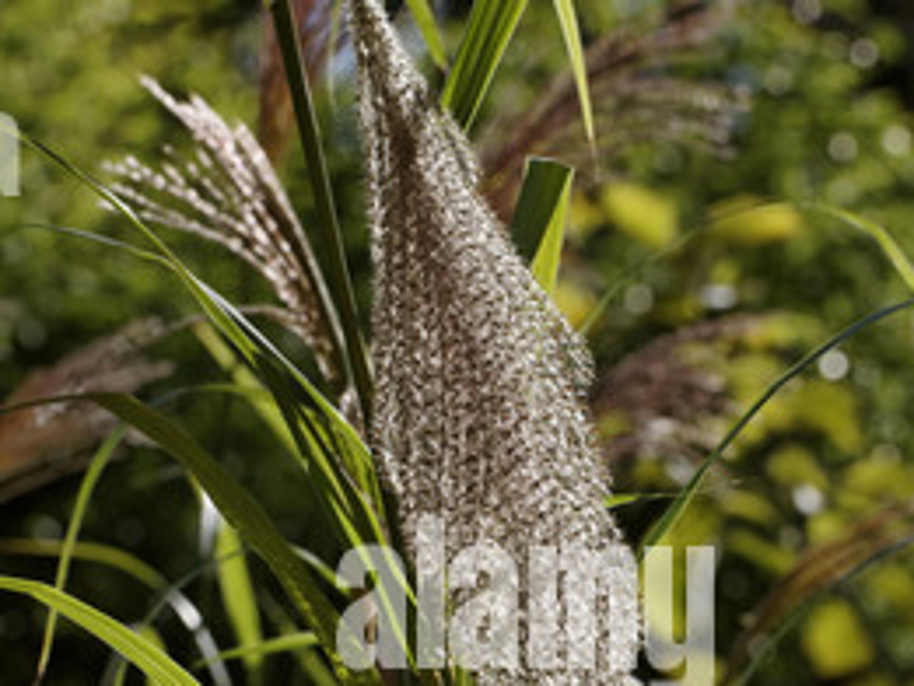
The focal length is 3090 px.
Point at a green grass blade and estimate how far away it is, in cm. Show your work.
Pixel: (544, 218)
Opposite edges: (541, 285), (544, 159)
Apparent size = √((544 − 541)² + (285 − 159)²) = 126 px
Real size ≈ 3.4 cm
Depth = focal length × real size ÷ apparent size = 3090 × 3.4 ÷ 126 = 83.4 cm
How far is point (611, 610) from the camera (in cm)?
68.6
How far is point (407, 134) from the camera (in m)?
0.690
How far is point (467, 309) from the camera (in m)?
0.676
